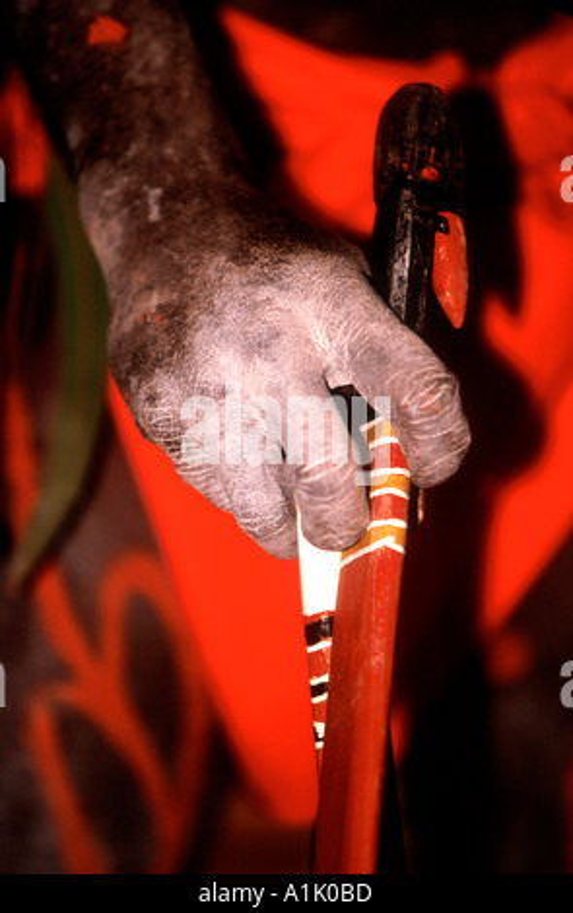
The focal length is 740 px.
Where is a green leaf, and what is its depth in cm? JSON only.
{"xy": [74, 375], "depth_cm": 26.4}
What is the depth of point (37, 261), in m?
0.26
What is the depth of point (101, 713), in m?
0.26
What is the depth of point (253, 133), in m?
0.24
